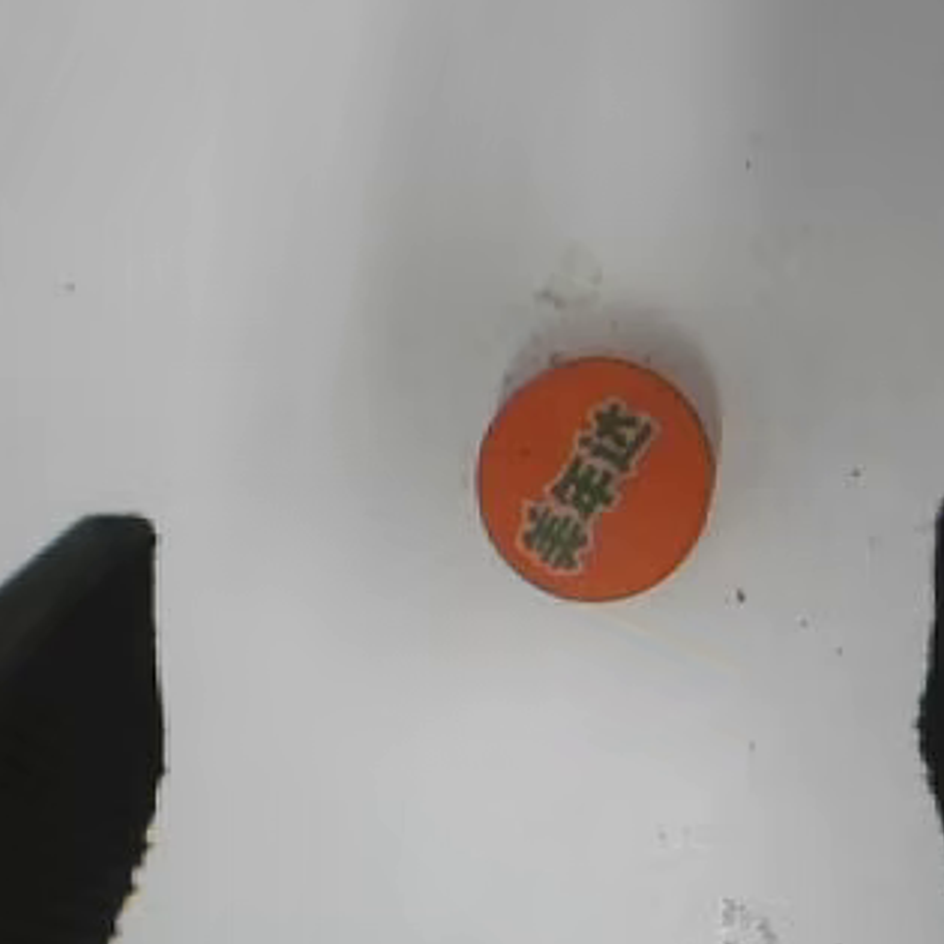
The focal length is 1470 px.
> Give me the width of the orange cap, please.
Approximately 1.1 inches.
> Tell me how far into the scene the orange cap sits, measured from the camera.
Approximately 6.4 inches.
